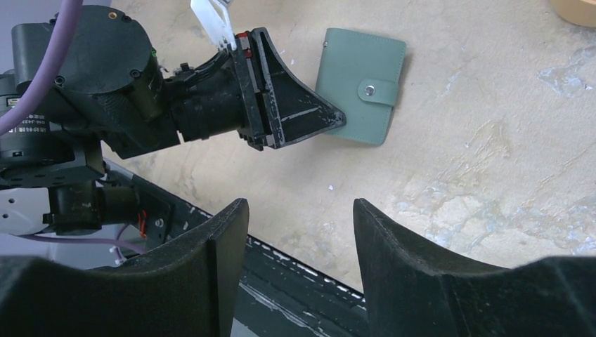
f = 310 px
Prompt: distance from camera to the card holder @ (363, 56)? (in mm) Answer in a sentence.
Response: Its depth is about 303 mm.

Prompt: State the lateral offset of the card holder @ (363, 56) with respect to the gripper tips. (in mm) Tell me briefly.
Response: Just about 61 mm right.

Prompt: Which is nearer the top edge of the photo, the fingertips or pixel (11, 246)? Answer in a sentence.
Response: The fingertips are closer to the top edge than pixel (11, 246).

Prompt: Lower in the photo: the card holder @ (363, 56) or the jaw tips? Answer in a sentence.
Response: The jaw tips are lower in the photo.

